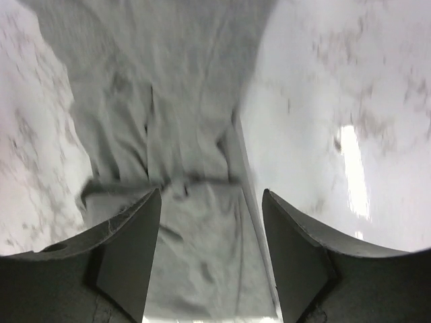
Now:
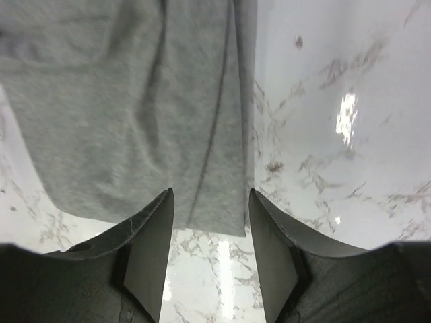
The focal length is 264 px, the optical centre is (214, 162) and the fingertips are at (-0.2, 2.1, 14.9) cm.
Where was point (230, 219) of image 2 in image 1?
[264, 307]
